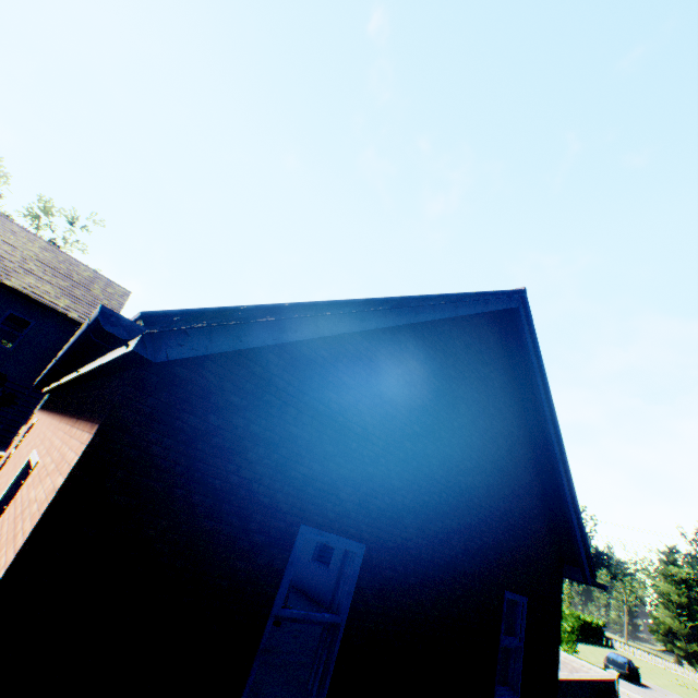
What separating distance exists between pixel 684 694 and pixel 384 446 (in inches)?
2165

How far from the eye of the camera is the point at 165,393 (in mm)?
2855

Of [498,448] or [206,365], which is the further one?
[498,448]

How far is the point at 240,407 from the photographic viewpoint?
10.8 feet

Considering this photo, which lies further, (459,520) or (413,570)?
(459,520)

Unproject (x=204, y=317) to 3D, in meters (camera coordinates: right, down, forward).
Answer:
(-1.05, -0.23, 2.53)

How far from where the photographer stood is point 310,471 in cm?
374

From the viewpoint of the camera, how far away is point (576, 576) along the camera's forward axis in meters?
8.15

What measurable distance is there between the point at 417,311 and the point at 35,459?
4810mm

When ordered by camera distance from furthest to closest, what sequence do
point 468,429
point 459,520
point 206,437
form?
point 468,429 → point 459,520 → point 206,437

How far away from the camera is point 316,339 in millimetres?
4000

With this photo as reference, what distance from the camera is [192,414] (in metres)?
2.98

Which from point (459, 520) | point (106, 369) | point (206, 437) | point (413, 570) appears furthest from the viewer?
point (459, 520)

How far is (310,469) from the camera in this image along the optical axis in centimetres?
374

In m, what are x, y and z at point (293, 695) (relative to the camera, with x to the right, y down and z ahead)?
(-0.92, 5.77, 5.82)

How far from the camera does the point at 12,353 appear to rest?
1566 cm

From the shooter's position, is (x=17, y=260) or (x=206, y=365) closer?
(x=206, y=365)

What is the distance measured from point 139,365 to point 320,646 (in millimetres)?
9128

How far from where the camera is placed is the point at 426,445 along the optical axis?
5207mm

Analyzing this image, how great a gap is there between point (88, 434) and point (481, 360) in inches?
240

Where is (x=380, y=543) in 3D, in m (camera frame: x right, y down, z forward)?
(0.38, 2.41, 4.32)

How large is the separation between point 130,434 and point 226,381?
85 centimetres

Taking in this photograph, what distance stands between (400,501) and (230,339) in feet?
10.8
